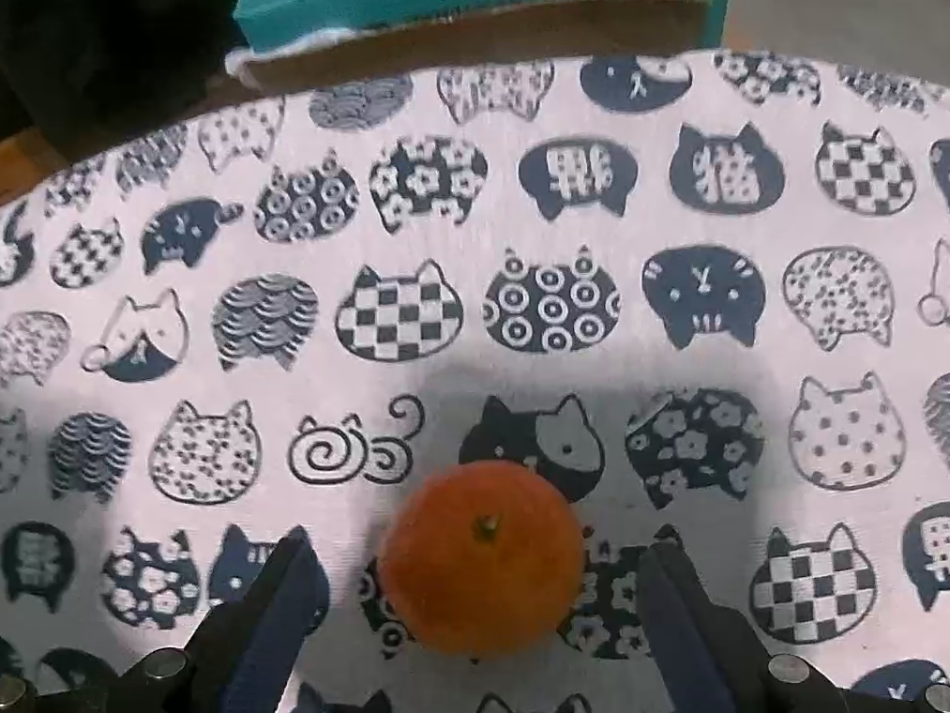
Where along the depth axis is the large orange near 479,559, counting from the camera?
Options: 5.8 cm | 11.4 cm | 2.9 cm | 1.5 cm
11.4 cm

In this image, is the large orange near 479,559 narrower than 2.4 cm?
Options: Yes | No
No

